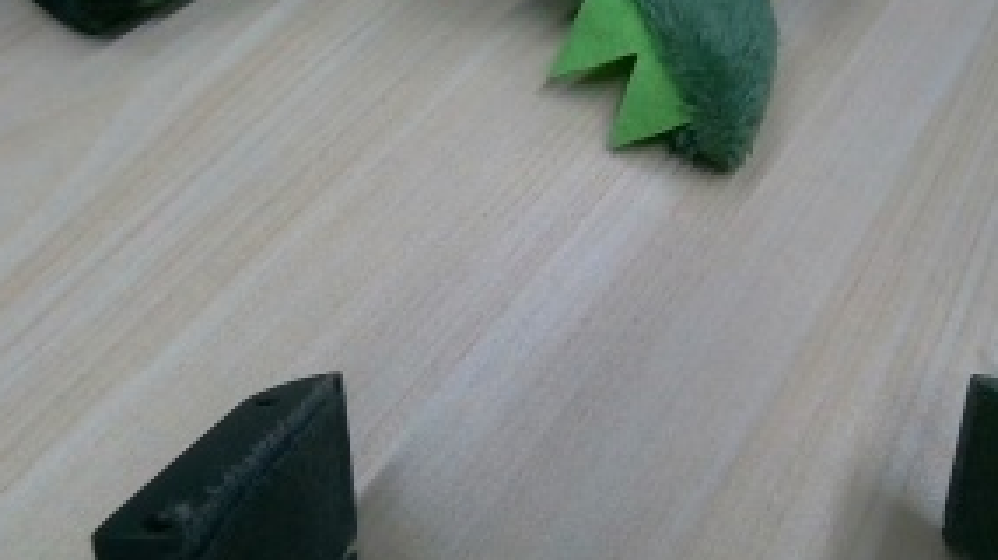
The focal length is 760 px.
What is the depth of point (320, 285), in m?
0.122
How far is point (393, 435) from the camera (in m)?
0.110
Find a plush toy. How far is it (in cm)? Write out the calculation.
Position in the image: (674, 15)
Edge pixels: (558, 61), (775, 61)
Apparent size = 775 − 558 = 217 px
Real size ≈ 3.8 cm
Distance = focal length × real size ÷ apparent size = 760 × 3.8 ÷ 217 = 13.3 cm
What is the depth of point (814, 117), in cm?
14.0
